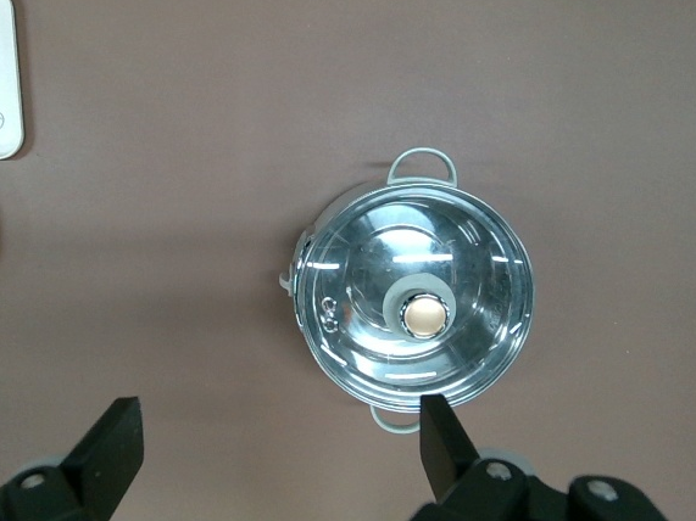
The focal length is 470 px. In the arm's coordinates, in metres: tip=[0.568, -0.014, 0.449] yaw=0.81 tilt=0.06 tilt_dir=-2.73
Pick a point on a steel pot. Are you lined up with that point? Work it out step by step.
Steel pot: pixel (408, 279)
Spot straight below the gripper: (317, 259)
Gap right in the picture ≈ 0.090 m
Gap up in the picture ≈ -0.015 m
Picture right, in the arm's axes = (cos(yaw), sin(yaw)) = (cos(0.81), sin(0.81)) = (0.689, 0.724)
Picture up, in the arm's axes = (-sin(yaw), cos(yaw)) = (-0.724, 0.689)
Move = gap right · picture right + gap up · picture up = 0.090 · (0.689, 0.724) + (-0.015) · (-0.724, 0.689) = (0.073, 0.055) m
Target = tip + move = (0.568, -0.014) + (0.073, 0.055) = (0.641, 0.041) m
Distance to move = √(0.073² + 0.055²) = 0.091 m
Lined up (within 0.02 m)? 0.091 ≥ 0.02, so no
